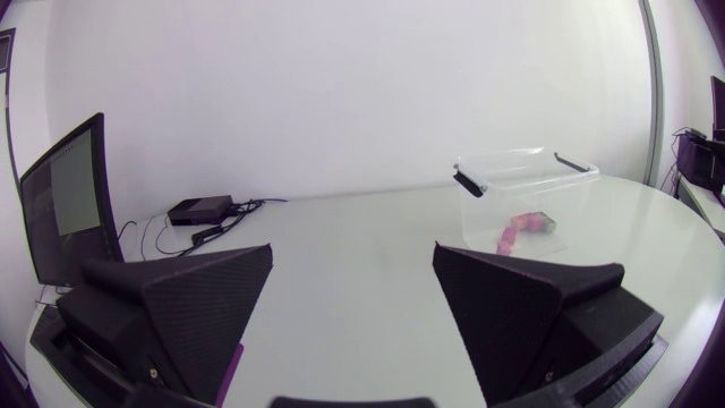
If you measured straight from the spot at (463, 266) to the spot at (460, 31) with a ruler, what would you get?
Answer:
Between the spot at (463, 266) and the spot at (460, 31), the distance is 78 cm.
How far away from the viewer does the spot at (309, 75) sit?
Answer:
The spot at (309, 75) lies at roughly 71 cm from the camera.
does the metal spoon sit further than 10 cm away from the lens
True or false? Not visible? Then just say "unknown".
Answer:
unknown
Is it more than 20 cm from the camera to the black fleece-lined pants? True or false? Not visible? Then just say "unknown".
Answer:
unknown
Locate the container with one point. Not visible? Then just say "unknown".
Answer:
(523, 186)
